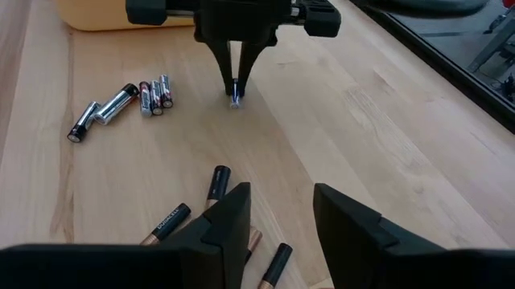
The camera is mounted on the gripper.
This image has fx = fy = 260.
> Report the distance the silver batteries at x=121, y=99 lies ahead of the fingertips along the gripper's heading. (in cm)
approximately 15.2 cm
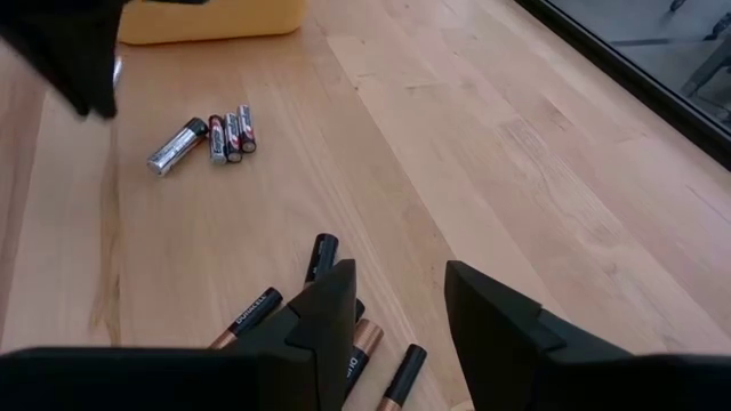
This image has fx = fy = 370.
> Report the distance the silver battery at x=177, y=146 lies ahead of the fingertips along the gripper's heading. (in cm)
approximately 15.0 cm
